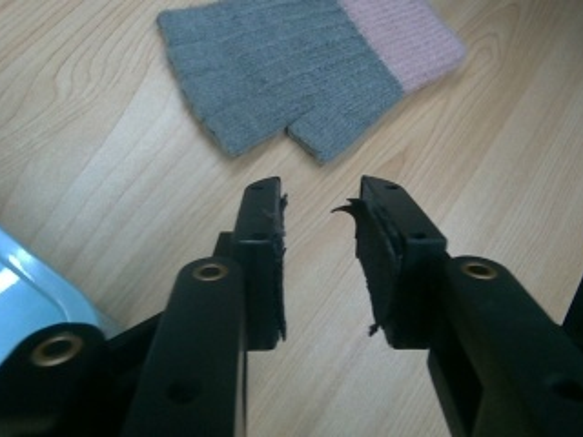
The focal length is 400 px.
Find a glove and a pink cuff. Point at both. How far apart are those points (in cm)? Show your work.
Glove: pixel (303, 68), depth ~ 21.4 cm
Pink cuff: pixel (418, 46), depth ~ 22.4 cm
Difference across the image ~ 6.8 cm
Depth difference = 22.4 - 21.4 = 1.0 cm
Straight-line distance = sqrt(difference across the image**2 + depth difference**2) = sqrt(6.8**2 + 1.0**2) = 6.9 cm
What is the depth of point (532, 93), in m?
0.252
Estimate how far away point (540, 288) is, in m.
0.212
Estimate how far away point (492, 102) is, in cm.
24.3
